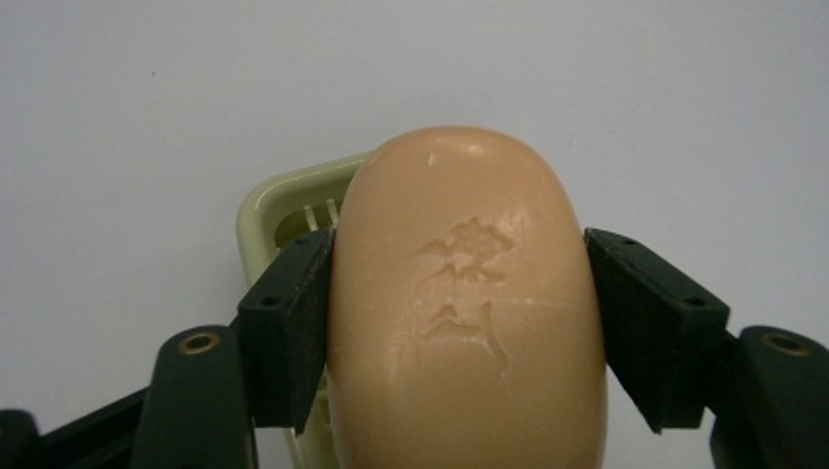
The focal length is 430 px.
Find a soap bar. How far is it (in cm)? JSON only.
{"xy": [468, 387], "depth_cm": 7.0}
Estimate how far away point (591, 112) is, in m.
0.223
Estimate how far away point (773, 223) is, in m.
0.197
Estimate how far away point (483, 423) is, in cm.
6.9
